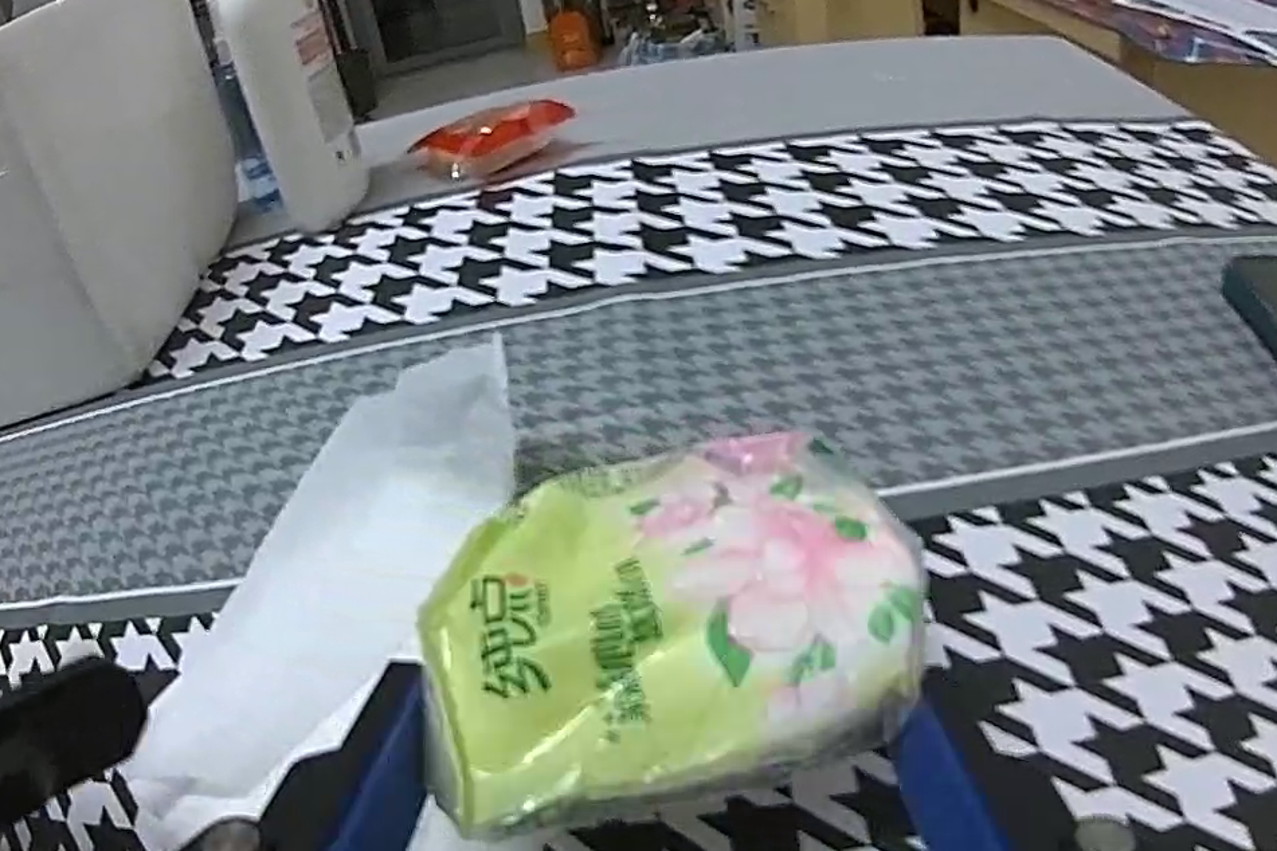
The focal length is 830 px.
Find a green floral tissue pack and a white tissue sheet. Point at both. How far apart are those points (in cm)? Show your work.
Green floral tissue pack: at (712, 618), depth ≈ 10.8 cm
White tissue sheet: at (420, 461), depth ≈ 20.0 cm
Offset across the image ≈ 7.0 cm
Depth offset = 20.0 - 10.8 = 9.2 cm
Straight-line distance = sqrt(offset across the image^2 + depth offset^2) = sqrt(7.0^2 + 9.2^2) = 11.6 cm
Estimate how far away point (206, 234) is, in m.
0.356
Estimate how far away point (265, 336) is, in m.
0.297
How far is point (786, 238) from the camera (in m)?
0.291
